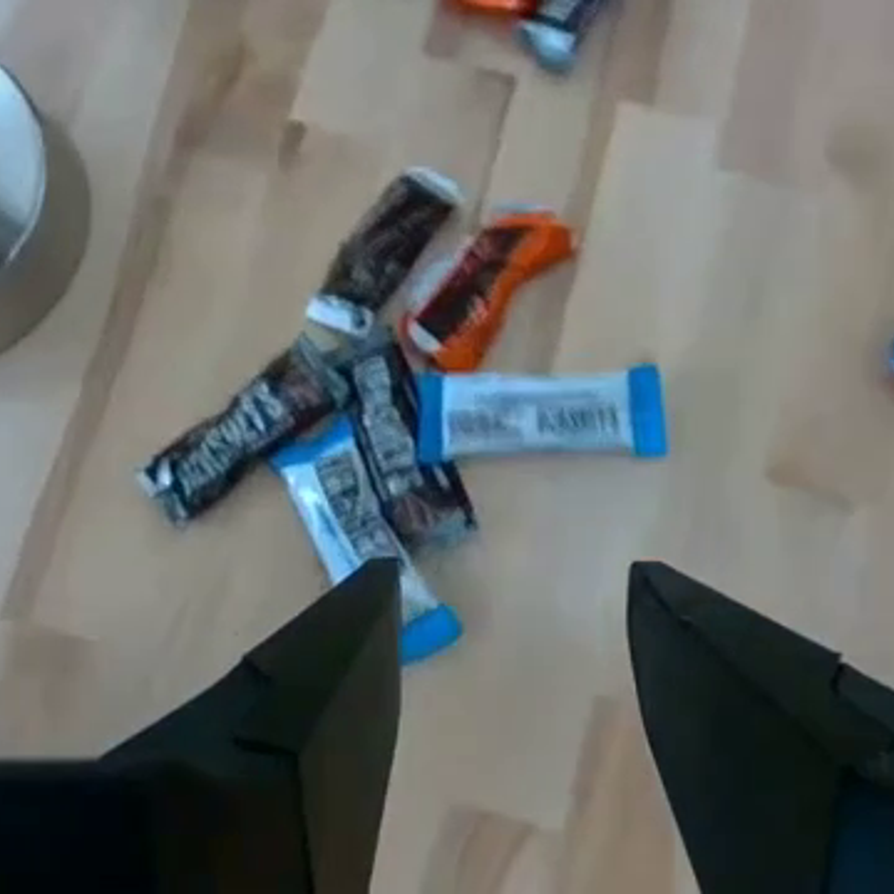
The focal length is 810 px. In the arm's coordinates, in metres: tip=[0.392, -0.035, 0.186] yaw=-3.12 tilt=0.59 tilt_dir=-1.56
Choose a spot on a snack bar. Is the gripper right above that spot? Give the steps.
Snack bar: at (388, 423)
Where the gripper would land: (472, 630)
Error right in the image ~ -0.030 m
Error up in the image ~ 0.075 m
Image right, in the arm's axes = (cos(yaw), sin(yaw)) = (cos(-3.12), sin(-3.12)) = (-1.000, -0.022)
Image up, in the arm's axes = (-sin(yaw), cos(yaw)) = (0.022, -1.000)
Move = error right * image right + error up * image up = -0.030 * (-1.000, -0.022) + 0.075 * (0.022, -1.000) = (0.032, -0.074) m
Goal = tip + move = (0.392, -0.035) + (0.032, -0.074) = (0.424, -0.109) m
Distance to move = sqrt(0.032**2 + (-0.074)**2) = 0.081 m
Lined up (within 0.02 m)? 0.081 >= 0.02, so no
